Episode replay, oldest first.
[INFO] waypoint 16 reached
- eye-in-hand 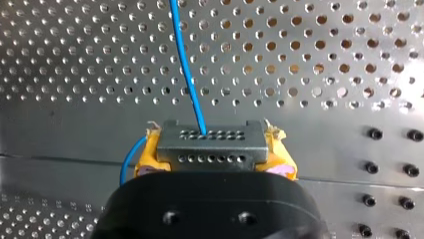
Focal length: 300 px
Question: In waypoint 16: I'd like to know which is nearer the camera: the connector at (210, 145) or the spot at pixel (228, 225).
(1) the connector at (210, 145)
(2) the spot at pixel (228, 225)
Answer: (2) the spot at pixel (228, 225)

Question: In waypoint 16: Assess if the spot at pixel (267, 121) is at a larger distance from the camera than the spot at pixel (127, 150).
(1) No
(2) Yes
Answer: (1) No

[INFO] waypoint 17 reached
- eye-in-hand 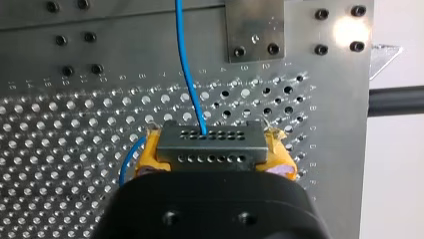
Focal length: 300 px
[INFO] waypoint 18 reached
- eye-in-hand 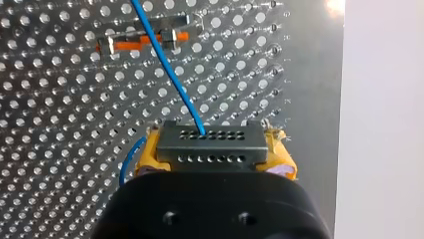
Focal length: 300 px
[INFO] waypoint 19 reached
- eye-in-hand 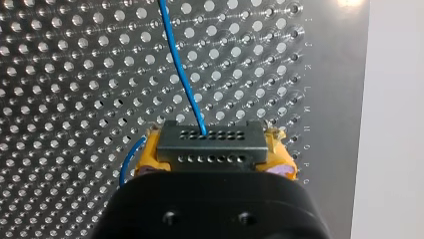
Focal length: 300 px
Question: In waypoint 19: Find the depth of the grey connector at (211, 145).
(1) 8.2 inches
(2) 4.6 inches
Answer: (2) 4.6 inches

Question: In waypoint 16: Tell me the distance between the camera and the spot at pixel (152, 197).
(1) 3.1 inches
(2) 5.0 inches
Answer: (1) 3.1 inches

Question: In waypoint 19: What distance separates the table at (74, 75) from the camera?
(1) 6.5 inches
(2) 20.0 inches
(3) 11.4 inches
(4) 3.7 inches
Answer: (3) 11.4 inches

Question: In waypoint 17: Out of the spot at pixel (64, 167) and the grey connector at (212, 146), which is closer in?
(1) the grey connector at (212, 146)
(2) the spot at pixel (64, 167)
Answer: (1) the grey connector at (212, 146)

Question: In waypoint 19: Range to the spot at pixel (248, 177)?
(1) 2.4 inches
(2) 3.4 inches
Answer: (2) 3.4 inches

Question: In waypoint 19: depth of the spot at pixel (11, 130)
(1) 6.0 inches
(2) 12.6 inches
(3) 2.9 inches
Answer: (2) 12.6 inches

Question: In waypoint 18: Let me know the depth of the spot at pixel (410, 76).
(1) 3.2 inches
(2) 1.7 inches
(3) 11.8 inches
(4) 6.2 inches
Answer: (3) 11.8 inches

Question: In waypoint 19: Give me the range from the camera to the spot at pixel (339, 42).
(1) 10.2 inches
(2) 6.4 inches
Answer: (1) 10.2 inches

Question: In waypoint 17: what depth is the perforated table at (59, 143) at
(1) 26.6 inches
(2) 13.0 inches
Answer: (2) 13.0 inches

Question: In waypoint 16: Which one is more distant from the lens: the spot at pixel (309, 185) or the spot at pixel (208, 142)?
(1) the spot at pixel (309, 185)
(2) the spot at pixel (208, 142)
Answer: (1) the spot at pixel (309, 185)

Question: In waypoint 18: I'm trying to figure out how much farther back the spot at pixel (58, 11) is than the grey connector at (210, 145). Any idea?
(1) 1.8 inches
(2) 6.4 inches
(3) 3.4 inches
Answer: (2) 6.4 inches

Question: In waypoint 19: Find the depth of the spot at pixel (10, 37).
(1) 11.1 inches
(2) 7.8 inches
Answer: (1) 11.1 inches

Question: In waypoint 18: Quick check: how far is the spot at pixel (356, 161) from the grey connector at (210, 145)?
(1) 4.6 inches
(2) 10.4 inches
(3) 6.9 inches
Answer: (2) 10.4 inches

